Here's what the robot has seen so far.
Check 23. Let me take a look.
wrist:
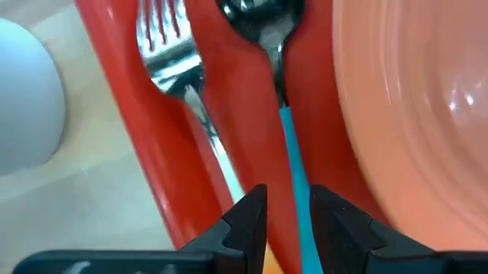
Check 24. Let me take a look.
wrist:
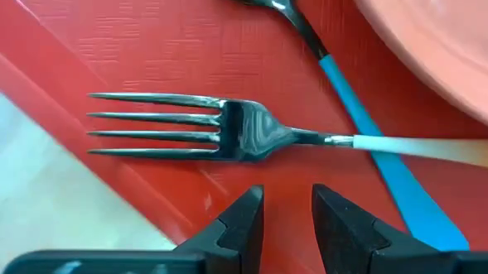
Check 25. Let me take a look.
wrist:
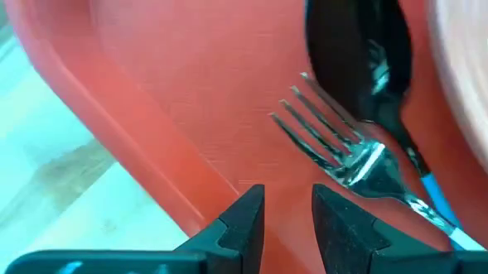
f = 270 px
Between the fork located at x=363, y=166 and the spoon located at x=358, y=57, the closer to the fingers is the fork.
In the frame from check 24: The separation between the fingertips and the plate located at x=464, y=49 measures 98 millimetres.
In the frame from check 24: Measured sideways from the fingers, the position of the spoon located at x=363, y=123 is 33 millimetres to the right.
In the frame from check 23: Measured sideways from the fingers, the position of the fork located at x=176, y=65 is 52 millimetres to the left.
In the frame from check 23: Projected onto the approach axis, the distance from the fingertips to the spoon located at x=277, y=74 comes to 36 millimetres.
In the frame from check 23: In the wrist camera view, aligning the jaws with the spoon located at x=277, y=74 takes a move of 5 millimetres to the left and 46 millimetres up.
